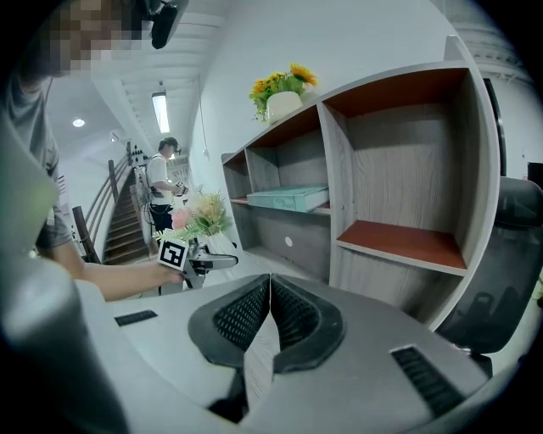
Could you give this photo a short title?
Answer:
Gripper facing a desk shelf
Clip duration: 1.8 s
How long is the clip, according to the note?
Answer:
1.8 seconds
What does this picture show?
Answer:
A fisheye view past a dark gripper shows a grey shelf unit with flowers on top, a person at the left holding a device with a black-and-white marker, and another person near a staircase in the background.
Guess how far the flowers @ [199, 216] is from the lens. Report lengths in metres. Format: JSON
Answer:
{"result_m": 0.256}
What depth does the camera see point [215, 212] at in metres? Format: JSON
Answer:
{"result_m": 0.272}
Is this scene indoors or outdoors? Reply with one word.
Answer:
Indoors
